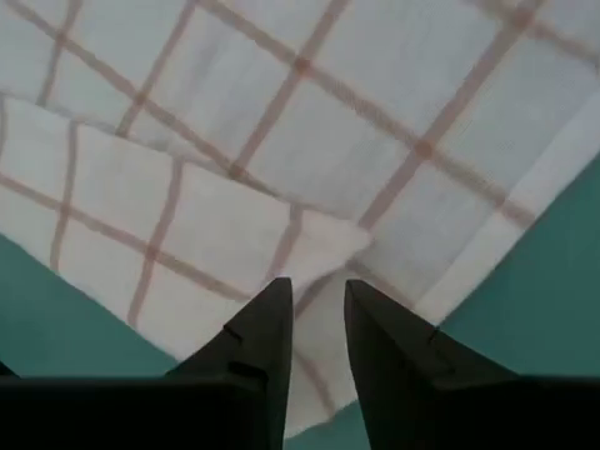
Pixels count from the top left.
pixel (408, 50) depth from viewpoint (inches): 6.2
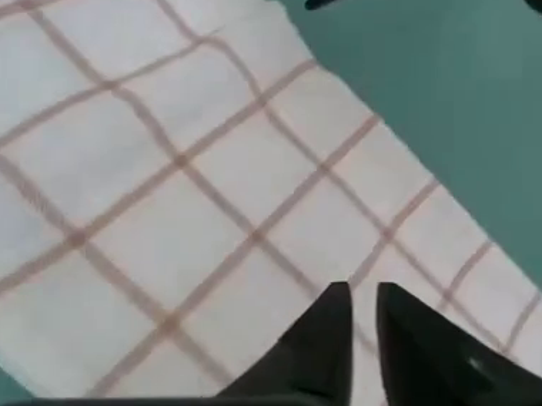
pixel (371, 141) depth from viewpoint (inches): 12.2
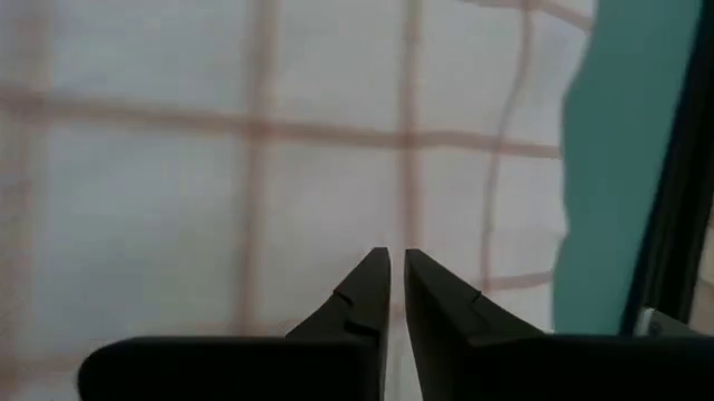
pixel (451, 313) depth from viewpoint (inches): 2.6
